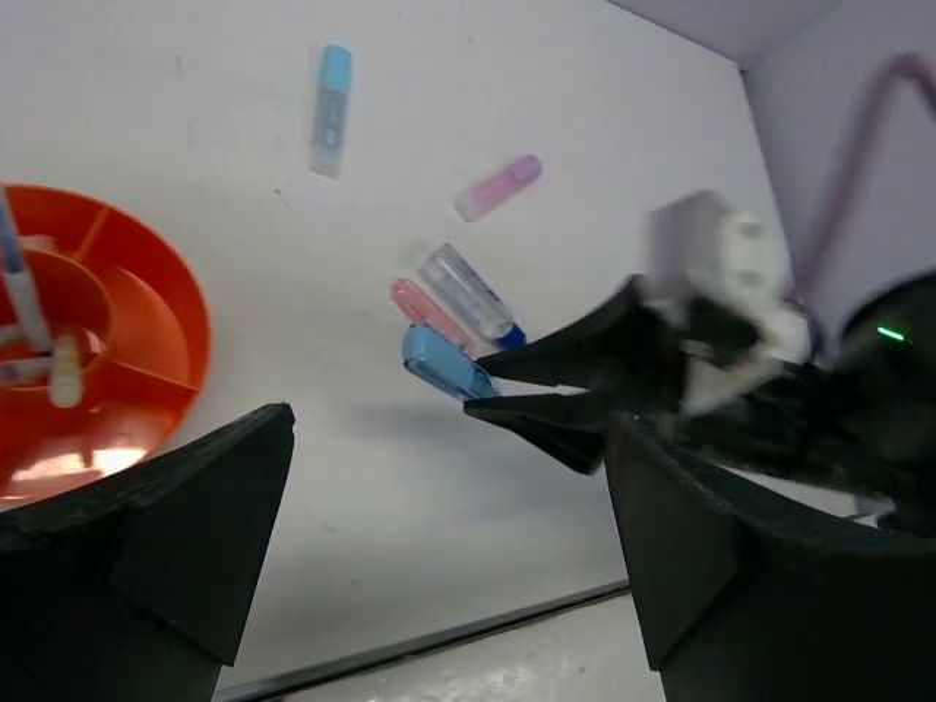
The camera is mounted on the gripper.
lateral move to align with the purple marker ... Right: 3.8 cm
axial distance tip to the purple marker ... 39.8 cm
